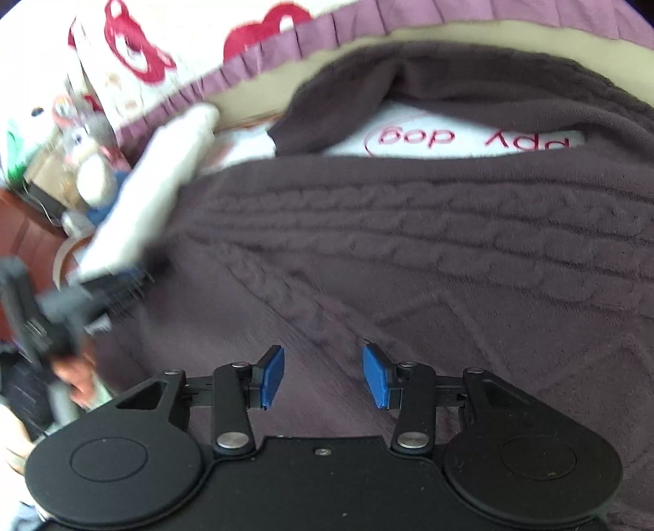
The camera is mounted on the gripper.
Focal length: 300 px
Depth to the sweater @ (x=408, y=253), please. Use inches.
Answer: 7.9 inches or so.
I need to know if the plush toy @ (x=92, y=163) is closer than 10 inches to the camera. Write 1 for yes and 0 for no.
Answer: 0
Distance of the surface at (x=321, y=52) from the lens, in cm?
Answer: 29.5 centimeters from the camera.
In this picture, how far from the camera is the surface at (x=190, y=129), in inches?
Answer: 18.3 inches or so.
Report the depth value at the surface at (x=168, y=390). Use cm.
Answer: It's roughly 7.4 centimeters from the lens.
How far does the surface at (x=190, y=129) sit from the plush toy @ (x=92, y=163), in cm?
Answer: Close to 35.9 centimeters.
